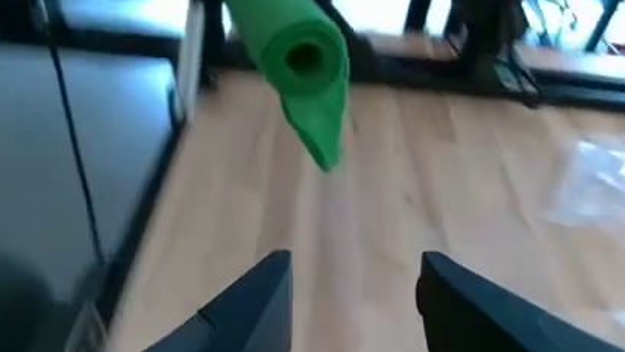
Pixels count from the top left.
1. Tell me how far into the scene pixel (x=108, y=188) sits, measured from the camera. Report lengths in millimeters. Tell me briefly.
Pixel (x=108, y=188) is at a depth of 475 millimeters.
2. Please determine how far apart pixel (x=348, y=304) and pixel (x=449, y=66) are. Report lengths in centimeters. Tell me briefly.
From pixel (x=348, y=304) to pixel (x=449, y=66) it is 43.1 centimeters.
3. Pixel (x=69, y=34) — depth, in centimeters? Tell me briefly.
Measured from the camera, pixel (x=69, y=34) is 66.6 centimeters away.
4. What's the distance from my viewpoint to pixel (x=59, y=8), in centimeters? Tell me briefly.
From where the picture was taken, pixel (x=59, y=8) is about 70.6 centimeters away.
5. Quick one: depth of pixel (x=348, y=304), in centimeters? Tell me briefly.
Measured from the camera, pixel (x=348, y=304) is 39.5 centimeters away.
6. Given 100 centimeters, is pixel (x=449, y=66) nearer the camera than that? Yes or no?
Yes.
